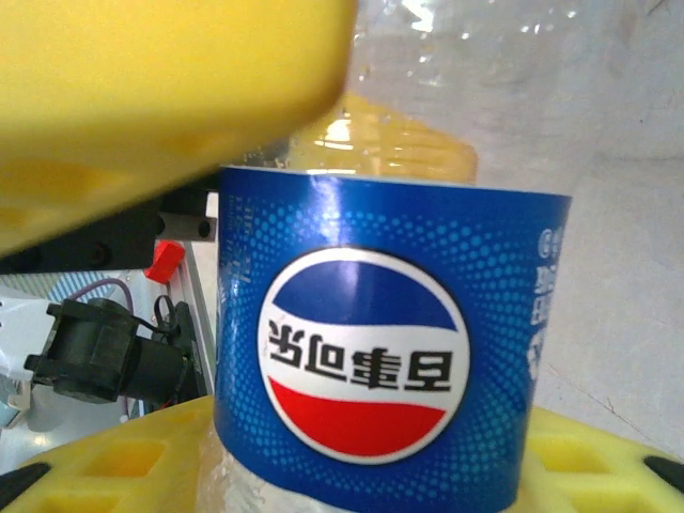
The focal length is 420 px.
point (512, 57) or point (121, 369) farther away:
Point (121, 369).
point (595, 340) z distance from camera:
9 inches.
depth order point (393, 405) vs point (506, 74) - farther:
Point (506, 74).
farther of point (58, 461) and point (88, 251):
Point (88, 251).
